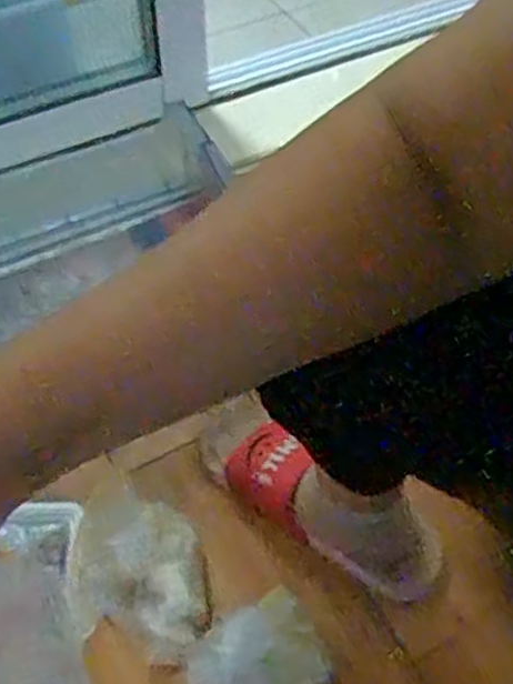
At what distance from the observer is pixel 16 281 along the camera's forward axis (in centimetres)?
98.1

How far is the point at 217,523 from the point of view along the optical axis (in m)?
0.76

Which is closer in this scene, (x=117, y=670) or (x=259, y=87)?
(x=117, y=670)

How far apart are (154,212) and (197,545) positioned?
46.7 cm

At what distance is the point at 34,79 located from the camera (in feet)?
3.41

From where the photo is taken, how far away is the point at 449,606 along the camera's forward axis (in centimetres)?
76.1

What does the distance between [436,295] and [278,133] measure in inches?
37.25

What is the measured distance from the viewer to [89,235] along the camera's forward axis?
1021 mm

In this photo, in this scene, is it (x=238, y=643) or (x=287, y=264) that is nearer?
(x=287, y=264)

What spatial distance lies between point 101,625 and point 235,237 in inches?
19.36

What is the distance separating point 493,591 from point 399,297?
0.49 metres

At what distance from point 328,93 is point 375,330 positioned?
3.302ft

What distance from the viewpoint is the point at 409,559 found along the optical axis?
2.520 ft

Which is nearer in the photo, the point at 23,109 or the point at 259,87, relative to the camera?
the point at 23,109

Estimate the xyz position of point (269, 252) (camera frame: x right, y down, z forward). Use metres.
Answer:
(0.005, -0.039, 0.333)

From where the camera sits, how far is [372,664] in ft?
2.47

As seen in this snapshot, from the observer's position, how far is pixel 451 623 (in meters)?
0.76

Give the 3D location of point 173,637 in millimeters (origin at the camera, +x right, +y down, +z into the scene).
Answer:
(-71, 243, 718)

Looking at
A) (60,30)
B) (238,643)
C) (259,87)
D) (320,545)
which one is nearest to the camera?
(238,643)

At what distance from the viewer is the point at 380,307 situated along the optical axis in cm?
35.1

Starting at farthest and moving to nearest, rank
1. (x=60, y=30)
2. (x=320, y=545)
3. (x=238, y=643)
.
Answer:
(x=60, y=30), (x=320, y=545), (x=238, y=643)

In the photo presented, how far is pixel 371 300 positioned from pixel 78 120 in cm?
86.5

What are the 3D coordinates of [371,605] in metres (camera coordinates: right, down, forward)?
(0.101, 0.228, 0.764)
